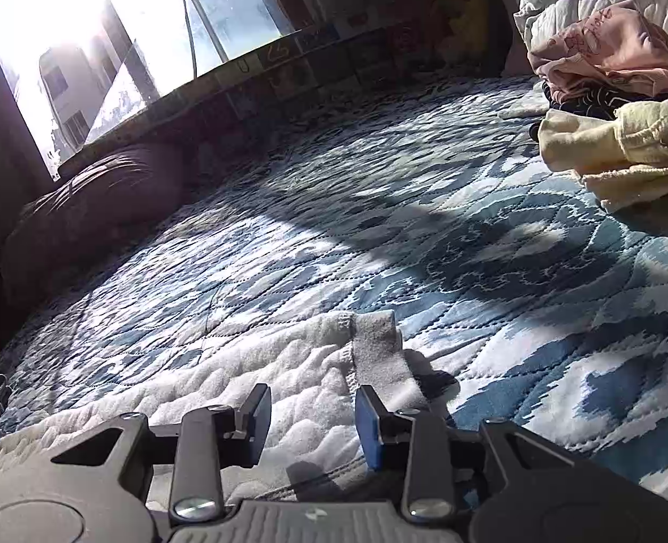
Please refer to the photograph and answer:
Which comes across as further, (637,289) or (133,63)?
(133,63)

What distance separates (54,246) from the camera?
1.013 metres

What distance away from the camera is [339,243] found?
1.252 feet

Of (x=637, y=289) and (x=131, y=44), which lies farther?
(x=131, y=44)

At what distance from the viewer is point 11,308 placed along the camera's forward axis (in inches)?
40.27

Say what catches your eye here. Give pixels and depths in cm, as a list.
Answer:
- grey cuff (379, 360): 18.4 cm

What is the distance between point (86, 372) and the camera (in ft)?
1.199

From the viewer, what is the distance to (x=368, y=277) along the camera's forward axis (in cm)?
30.7

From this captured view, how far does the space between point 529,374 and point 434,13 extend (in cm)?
165.7

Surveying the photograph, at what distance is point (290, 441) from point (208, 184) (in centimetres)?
134.5

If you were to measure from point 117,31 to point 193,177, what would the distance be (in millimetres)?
793

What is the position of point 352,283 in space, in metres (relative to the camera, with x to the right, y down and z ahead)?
(0.014, 0.009, 0.307)

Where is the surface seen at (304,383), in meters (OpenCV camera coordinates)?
(-0.014, 0.055, 0.189)

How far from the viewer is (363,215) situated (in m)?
0.419

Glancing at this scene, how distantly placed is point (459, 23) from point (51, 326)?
1.641 meters

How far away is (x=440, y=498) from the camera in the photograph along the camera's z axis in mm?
57

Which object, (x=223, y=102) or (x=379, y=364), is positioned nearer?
(x=379, y=364)

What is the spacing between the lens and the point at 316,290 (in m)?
0.320
